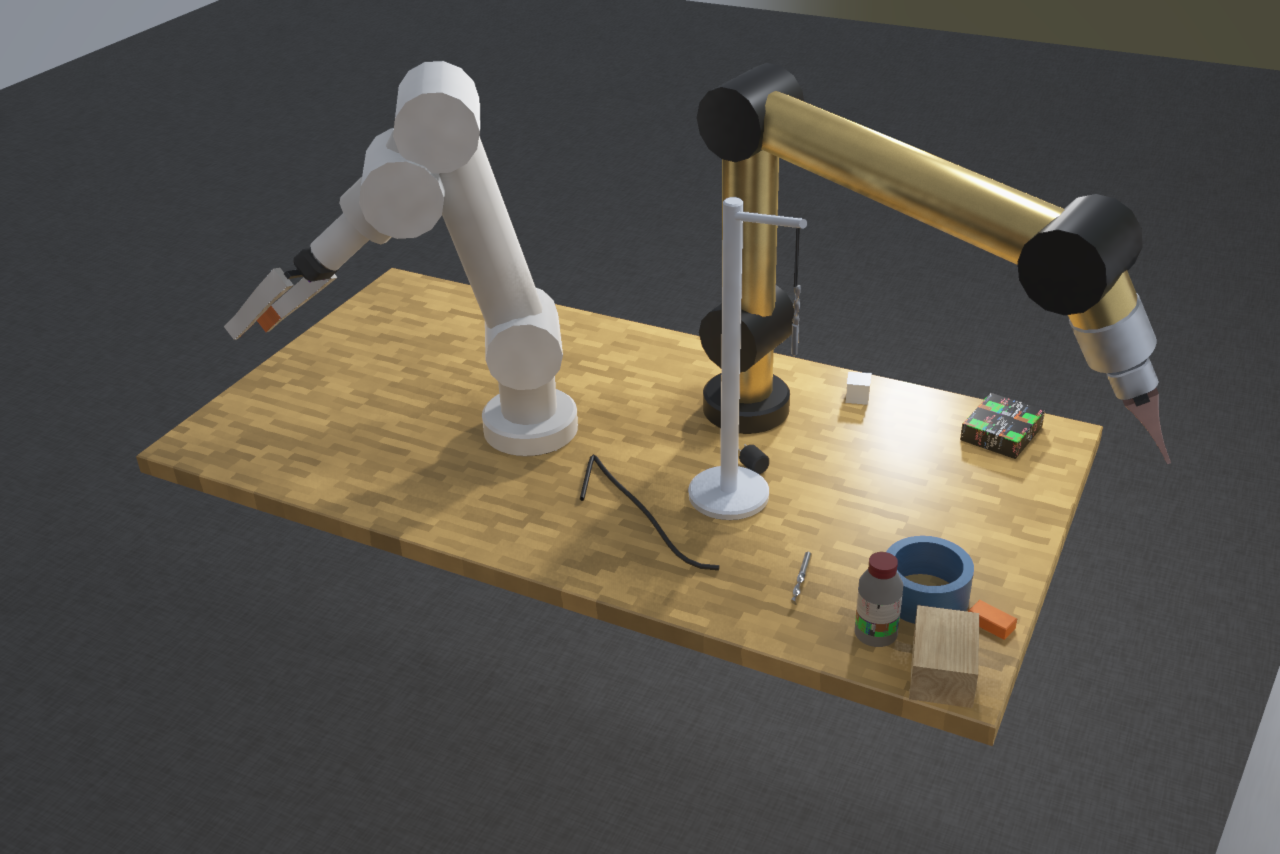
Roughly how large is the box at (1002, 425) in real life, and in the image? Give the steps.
Real size ≈ 8.3 cm
Edges: (971, 415), (1033, 435)
Apparent size = √((1033 - 971)² + (435 - 415)²) = 65 px
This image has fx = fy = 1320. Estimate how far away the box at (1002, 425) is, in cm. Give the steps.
Distance from the camera = focal length · real size / apparent size = 1320 · 8.3 / 65 = 168.6 cm
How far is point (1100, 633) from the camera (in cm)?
268.1
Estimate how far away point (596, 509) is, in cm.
164.2
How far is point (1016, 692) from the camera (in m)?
2.552
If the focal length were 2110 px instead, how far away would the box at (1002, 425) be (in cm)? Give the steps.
Distance from the camera = focal length · real size / apparent size = 2110 · 8.3 / 65 = 269.4 cm
